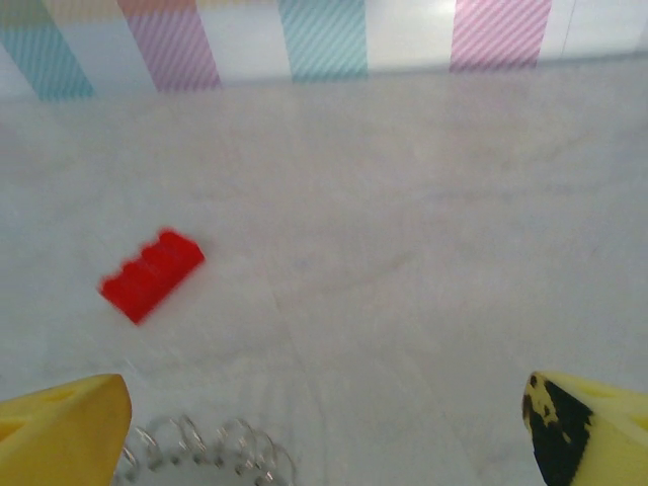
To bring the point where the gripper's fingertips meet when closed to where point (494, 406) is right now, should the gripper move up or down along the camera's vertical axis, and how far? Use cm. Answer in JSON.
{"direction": "down", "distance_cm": 4.5}

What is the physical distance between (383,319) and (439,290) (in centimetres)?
4.0

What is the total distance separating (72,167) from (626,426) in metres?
0.455

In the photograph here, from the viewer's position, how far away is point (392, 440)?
0.631 feet

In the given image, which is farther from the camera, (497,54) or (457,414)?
(497,54)

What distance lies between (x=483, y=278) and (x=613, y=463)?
0.186 meters

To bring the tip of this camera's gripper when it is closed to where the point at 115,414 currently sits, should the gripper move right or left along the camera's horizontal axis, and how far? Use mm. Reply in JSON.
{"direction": "left", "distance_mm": 47}

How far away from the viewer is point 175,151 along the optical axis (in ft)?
1.263

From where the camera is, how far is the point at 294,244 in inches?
11.20

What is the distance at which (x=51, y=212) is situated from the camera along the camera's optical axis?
13.80 inches

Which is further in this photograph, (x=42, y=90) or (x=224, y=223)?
(x=42, y=90)

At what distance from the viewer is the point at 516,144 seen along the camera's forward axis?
323 millimetres

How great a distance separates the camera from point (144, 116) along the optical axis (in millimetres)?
440

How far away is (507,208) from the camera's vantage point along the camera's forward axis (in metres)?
0.279

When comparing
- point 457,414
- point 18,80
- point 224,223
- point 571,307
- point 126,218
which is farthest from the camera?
point 18,80

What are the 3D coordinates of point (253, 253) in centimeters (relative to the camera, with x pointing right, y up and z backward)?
(-4.7, -0.7, -28.5)

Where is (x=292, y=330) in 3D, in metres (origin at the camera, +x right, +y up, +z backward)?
(-0.016, -0.052, -0.240)

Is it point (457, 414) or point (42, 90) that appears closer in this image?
point (457, 414)

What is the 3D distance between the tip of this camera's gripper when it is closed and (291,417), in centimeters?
12.7

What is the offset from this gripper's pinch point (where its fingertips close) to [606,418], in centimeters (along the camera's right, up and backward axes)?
(4.8, 0.5, 2.5)

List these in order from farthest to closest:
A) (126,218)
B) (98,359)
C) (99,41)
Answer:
(99,41) → (126,218) → (98,359)

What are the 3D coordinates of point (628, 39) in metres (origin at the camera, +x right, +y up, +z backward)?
(0.303, 0.201, -0.388)

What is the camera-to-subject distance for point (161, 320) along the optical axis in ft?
0.845

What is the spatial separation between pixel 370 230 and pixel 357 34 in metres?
0.246

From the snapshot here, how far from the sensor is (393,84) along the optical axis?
1.347ft

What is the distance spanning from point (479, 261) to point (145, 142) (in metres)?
0.338

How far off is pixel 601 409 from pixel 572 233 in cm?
22.2
